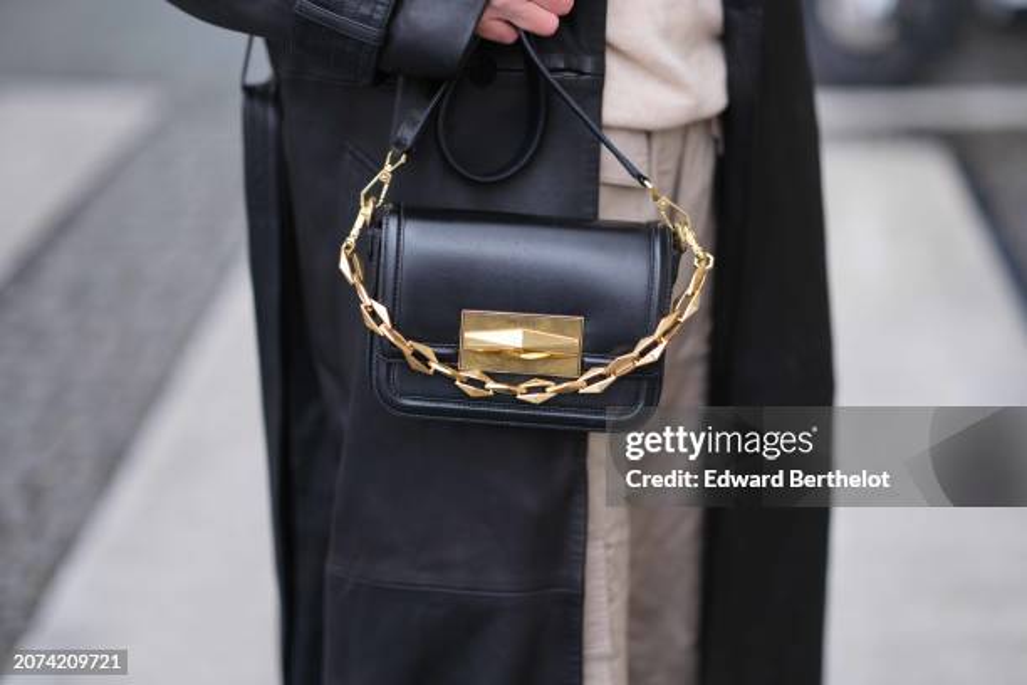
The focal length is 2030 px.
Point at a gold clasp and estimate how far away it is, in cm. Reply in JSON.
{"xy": [521, 343], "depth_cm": 137.6}
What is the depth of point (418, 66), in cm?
138.3
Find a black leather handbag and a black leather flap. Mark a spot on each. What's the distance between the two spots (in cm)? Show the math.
Black leather handbag: pixel (517, 303), depth ≈ 138.3 cm
Black leather flap: pixel (522, 276), depth ≈ 138.2 cm
Gap across the image ≈ 1.9 cm
Depth gap = 138.3 − 138.2 = 0.1 cm
Total distance = √(gap across the image² + depth gap²) = √(1.9² + 0.1²) = 1.9 cm
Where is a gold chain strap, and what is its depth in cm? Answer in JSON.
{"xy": [534, 385], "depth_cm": 137.8}
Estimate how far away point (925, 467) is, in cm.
180.8
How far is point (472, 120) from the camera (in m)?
1.430
